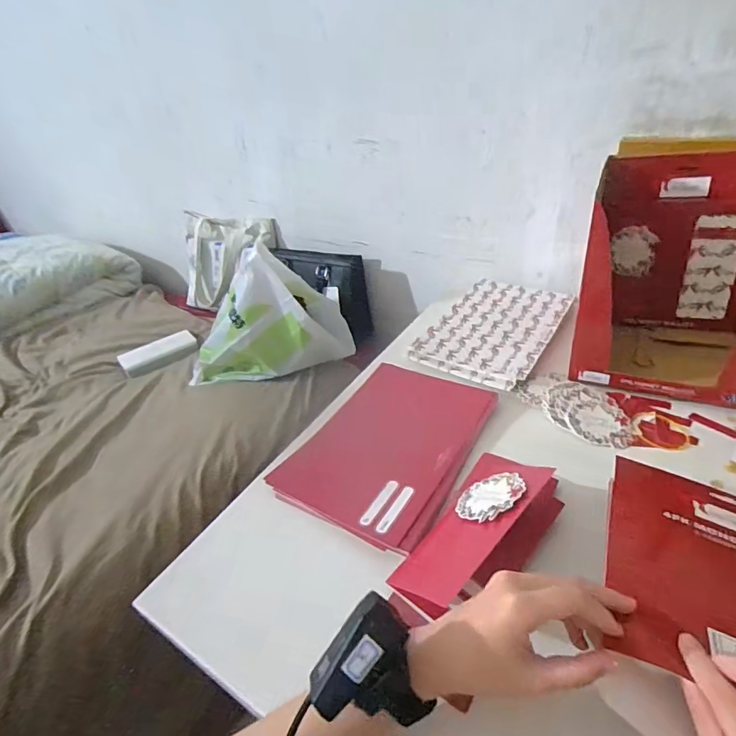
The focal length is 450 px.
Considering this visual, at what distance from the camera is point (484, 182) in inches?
31.99

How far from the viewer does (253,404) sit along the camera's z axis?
0.851 meters

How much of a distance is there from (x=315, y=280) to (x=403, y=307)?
0.871 feet

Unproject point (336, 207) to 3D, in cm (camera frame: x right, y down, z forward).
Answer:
(-7.1, -36.2, 102.2)

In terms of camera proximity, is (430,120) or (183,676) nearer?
(183,676)

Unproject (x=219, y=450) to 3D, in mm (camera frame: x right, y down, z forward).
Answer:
(-246, 137, 752)

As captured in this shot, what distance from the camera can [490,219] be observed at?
84.0cm

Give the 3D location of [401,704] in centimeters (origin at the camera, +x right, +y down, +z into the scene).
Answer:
(2.1, 21.4, 28.9)

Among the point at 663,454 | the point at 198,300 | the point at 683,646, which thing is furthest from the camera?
the point at 198,300

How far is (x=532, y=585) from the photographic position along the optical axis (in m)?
0.291

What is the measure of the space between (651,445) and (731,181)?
0.374m

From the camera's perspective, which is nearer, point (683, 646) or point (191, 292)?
point (683, 646)

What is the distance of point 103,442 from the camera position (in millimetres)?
824

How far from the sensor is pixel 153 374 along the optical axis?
3.326ft

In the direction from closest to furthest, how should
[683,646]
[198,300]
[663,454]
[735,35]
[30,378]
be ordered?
1. [683,646]
2. [663,454]
3. [735,35]
4. [30,378]
5. [198,300]

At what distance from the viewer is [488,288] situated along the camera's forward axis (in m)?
0.824

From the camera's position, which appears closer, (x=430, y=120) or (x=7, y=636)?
(x=7, y=636)

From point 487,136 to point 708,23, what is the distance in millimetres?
303

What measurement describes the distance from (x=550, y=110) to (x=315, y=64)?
475 millimetres

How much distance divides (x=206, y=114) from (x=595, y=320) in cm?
112.1

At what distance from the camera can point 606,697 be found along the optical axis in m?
0.279

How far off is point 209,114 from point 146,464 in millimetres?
932

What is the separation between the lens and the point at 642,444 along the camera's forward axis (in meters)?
0.518
